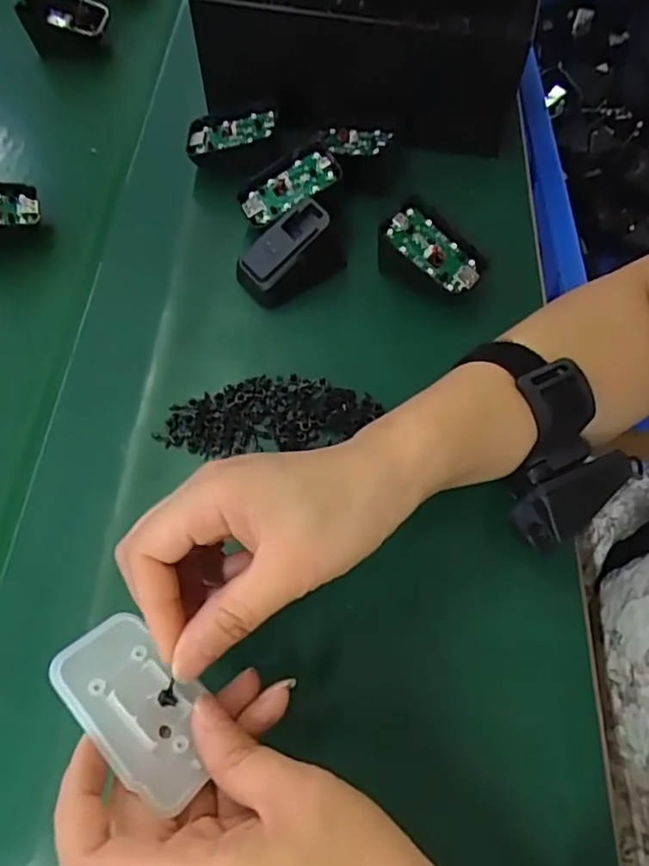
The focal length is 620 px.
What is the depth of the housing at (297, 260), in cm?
40.9
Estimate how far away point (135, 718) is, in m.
0.225
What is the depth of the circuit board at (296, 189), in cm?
42.2
